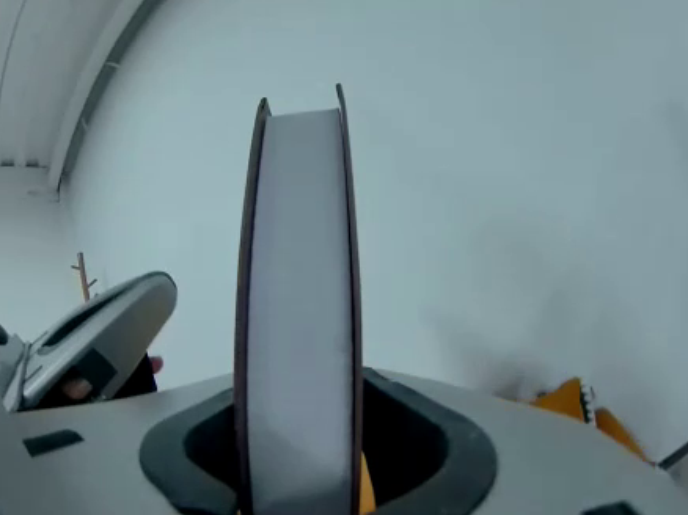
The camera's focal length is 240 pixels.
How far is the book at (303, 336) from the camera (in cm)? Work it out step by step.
Physical size ≈ 4.5 cm
Endpoints: (234, 336), (360, 336)
Apparent size = 360 − 234 = 126 px
Depth = focal length × physical size ÷ apparent size = 240 × 4.5 ÷ 126 = 8.6 cm
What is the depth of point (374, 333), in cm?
47.2
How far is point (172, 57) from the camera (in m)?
0.716
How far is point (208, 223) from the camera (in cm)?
65.3
